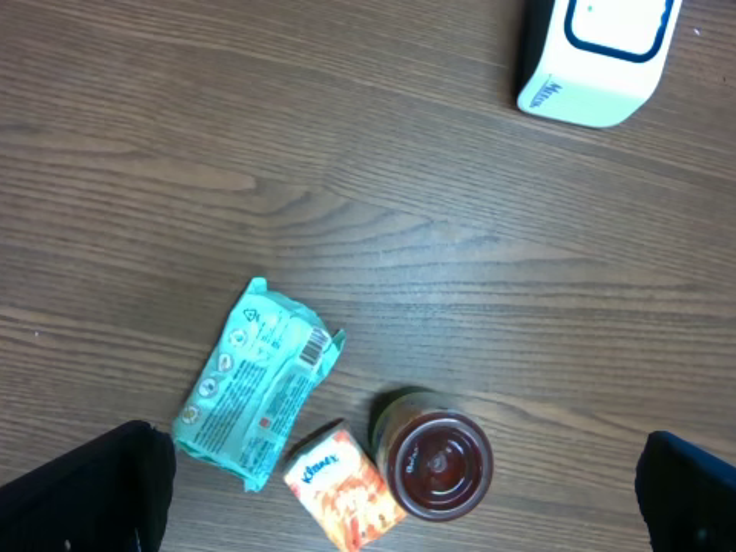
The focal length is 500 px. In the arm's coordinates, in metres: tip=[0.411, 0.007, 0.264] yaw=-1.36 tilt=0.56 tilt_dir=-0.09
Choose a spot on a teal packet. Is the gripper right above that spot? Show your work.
Teal packet: pixel (278, 351)
Going straight down, the gripper lands at: (331, 353)
Gap right in the picture ≈ -0.036 m
Gap up in the picture ≈ 0.000 m
Picture right, in the arm's axes = (cos(yaw), sin(yaw)) = (cos(-1.36), sin(-1.36)) = (0.209, -0.978)
Picture up, in the arm's axes = (-sin(yaw), cos(yaw)) = (0.978, 0.209)
Move = gap right × picture right + gap up × picture up = -0.036 × (0.209, -0.978) + 0.000 × (0.978, 0.209) = (-0.008, 0.035) m
Target = tip + move = (0.411, 0.007) + (-0.008, 0.035) = (0.403, 0.042) m
Distance to move = √((-0.008)² + 0.035²) = 0.036 m
Lined up (within 0.02 m)? 0.036 ≥ 0.02, so no
